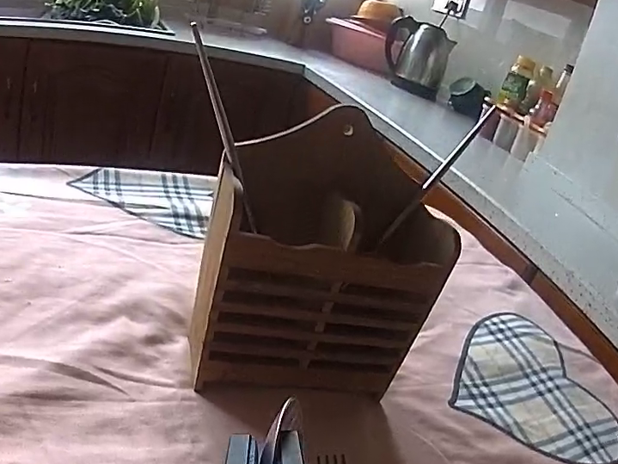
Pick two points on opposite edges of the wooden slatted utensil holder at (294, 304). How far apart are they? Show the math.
Real size ≈ 18.4 cm
Opposite edges: (320, 388), (331, 108)
Size in pixels = √((331 − 320)² + (388 − 108)²) = 280 px
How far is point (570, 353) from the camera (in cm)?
49.2
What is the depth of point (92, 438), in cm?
28.4
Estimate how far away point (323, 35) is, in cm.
163.7
